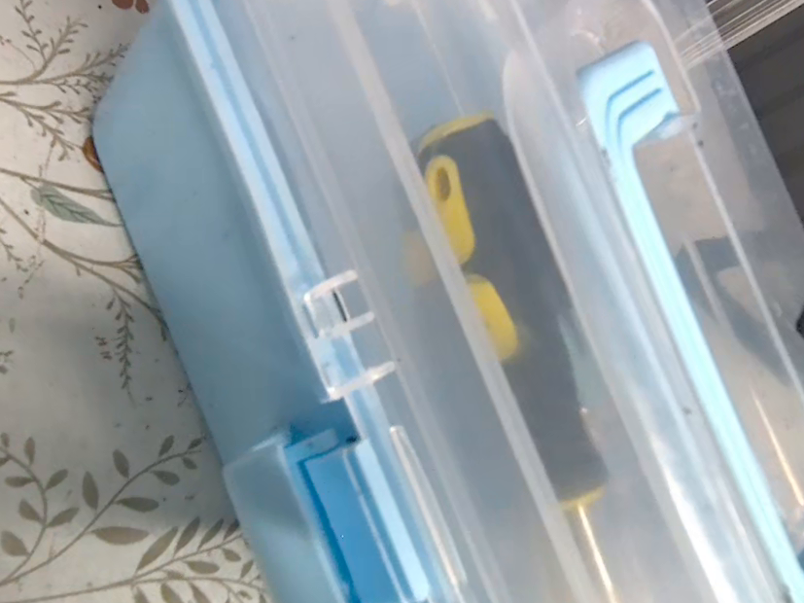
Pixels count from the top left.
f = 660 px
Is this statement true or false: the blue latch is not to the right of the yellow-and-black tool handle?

True

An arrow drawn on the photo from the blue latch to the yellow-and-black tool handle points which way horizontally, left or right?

Right

